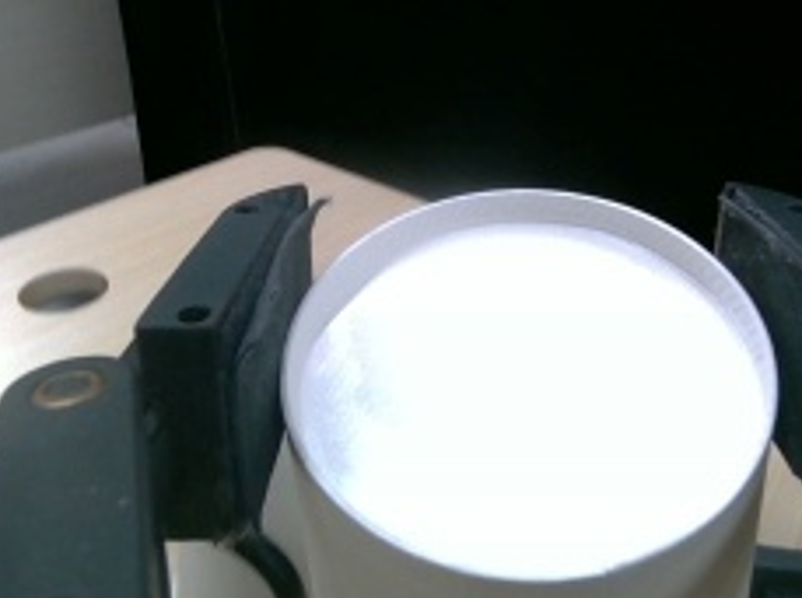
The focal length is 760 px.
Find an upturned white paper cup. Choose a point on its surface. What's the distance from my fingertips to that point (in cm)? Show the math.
Where the fingertips would meet: at (506, 243), depth ≈ 11.4 cm
Upturned white paper cup: at (527, 386), depth ≈ 8.2 cm
Ahead = object depth - fingertip depth = 8.2 - 11.4 = -3.2 cm
Right of the fingertips ≈ 0.0 cm
Down from the fingertips ≈ 1.3 cm
Total distance = √(ahead² + right² + down²) = √((-3.2)² + 0.0² + 1.3²) = 3.5 cm
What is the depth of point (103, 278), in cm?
47.4
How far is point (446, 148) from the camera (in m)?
1.299
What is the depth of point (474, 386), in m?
0.082
